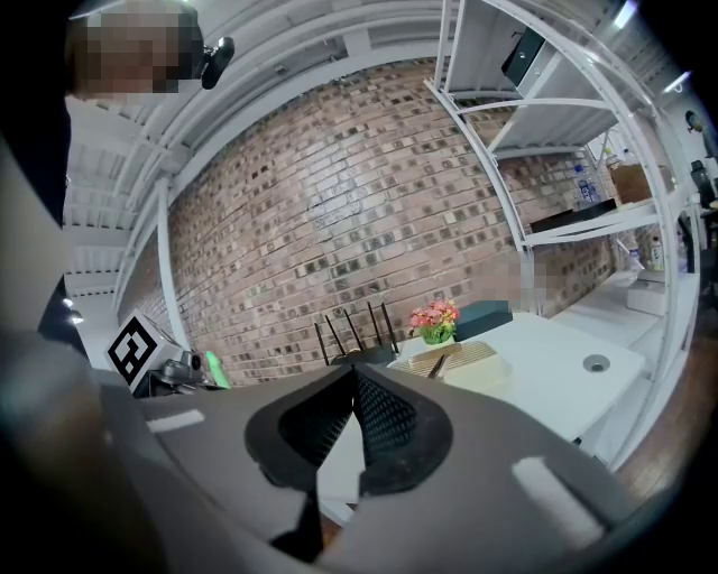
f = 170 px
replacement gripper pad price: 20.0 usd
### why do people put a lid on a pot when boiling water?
a lid traps the heat so the water boils faster.

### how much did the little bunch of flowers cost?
i can't tell what the flowers cost from a photo.

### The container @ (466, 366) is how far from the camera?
9.5 inches

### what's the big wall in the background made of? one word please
brick

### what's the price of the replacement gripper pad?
20.0 usd

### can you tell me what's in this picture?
it's a fisheye view past a dark gripper, showing a brick wall, a white table with pink-red flowers and a slatted tray on it, and white metal shelving on the right.

